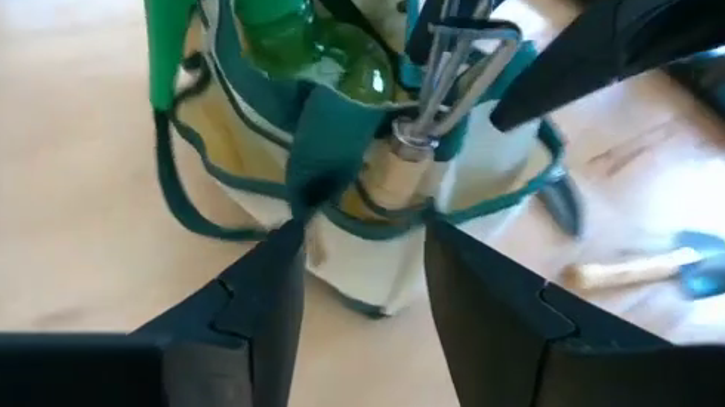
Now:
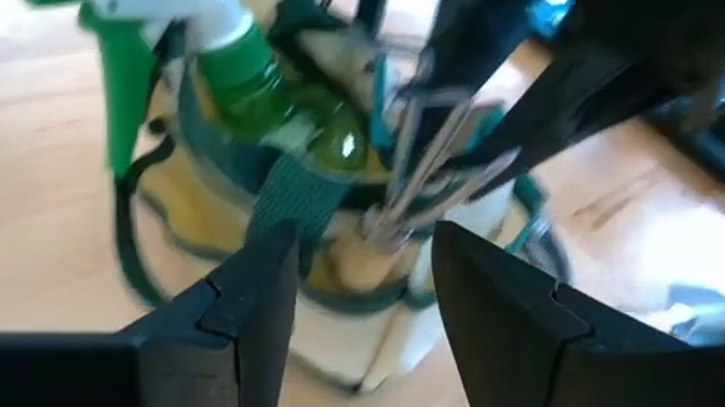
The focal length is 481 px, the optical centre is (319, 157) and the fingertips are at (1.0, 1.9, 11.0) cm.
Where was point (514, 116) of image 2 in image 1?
[553, 50]
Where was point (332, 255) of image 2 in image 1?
[362, 182]
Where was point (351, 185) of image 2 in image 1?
[382, 118]
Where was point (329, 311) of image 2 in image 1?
[356, 236]
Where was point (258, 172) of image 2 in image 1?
[290, 109]
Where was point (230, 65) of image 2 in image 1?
[265, 2]
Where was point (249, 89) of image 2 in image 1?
[282, 26]
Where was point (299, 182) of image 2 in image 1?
[330, 119]
